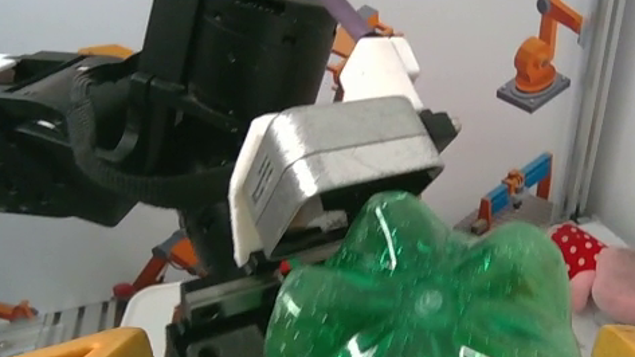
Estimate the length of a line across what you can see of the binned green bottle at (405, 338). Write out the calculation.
Real size: about 5.6 cm
Edge pixels: (266, 338), (575, 338)
Apparent size = 575 - 266 = 309 px
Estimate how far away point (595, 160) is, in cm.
88.3
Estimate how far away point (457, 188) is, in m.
0.838
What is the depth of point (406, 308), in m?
0.094
